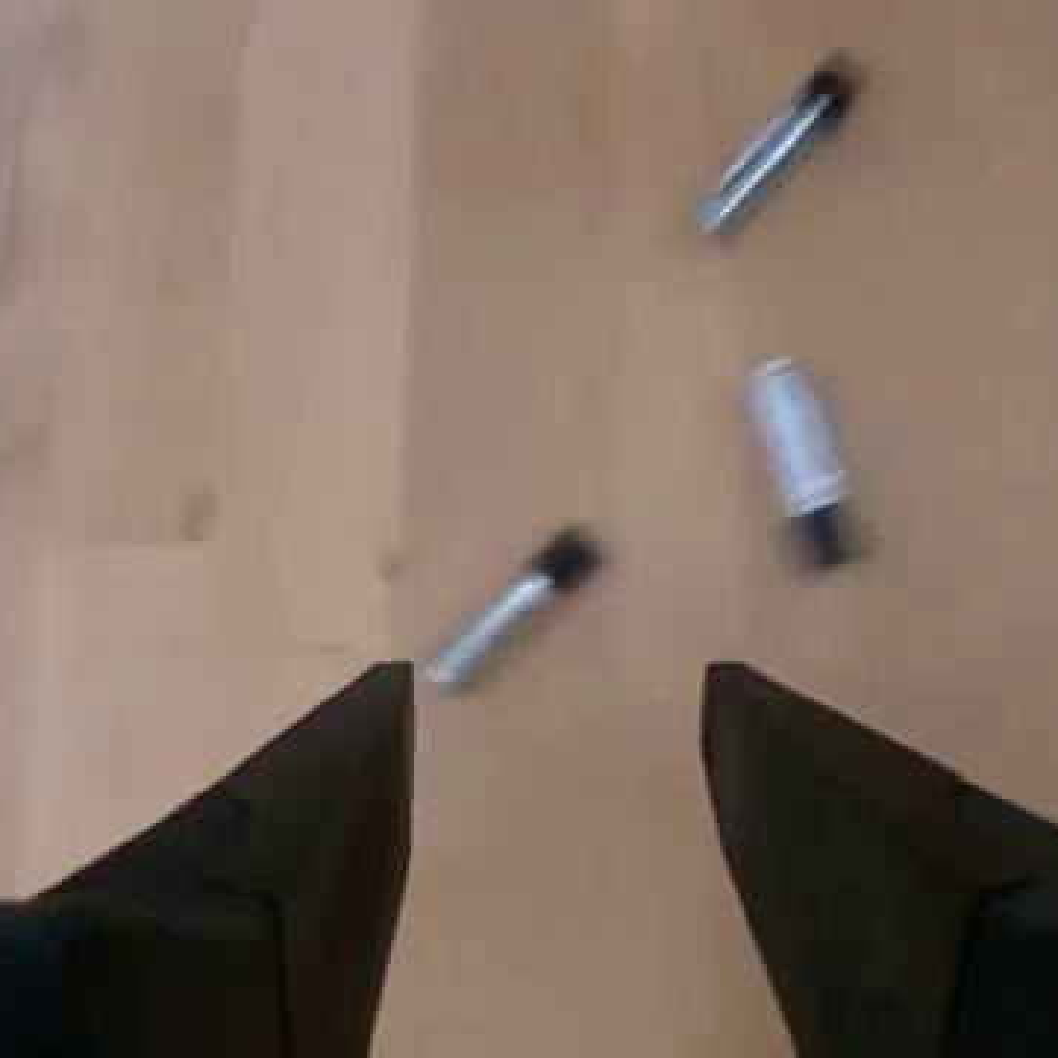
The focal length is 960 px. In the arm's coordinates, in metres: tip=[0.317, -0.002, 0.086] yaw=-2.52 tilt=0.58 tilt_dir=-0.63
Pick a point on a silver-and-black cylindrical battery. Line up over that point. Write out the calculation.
Silver-and-black cylindrical battery: at (783, 398)
Going straight down, the gripper lands at: (634, 717)
Gap right in the picture ≈ 0.034 m
Gap up in the picture ≈ 0.065 m
Picture right, in the arm's axes = (cos(yaw), sin(yaw)) = (cos(-2.52), sin(-2.52)) = (-0.813, -0.582)
Picture up, in the arm's axes = (-sin(yaw), cos(yaw)) = (0.582, -0.813)
Move = gap right × picture right + gap up × picture up = 0.034 × (-0.813, -0.582) + 0.065 × (0.582, -0.813) = (0.010, -0.073) m
Target = tip + move = (0.317, -0.002) + (0.010, -0.073) = (0.327, -0.075) m
Distance to move = √(0.010² + (-0.073)²) = 0.074 m
Already lined up (within 0.02 m)? 0.074 ≥ 0.02, so no
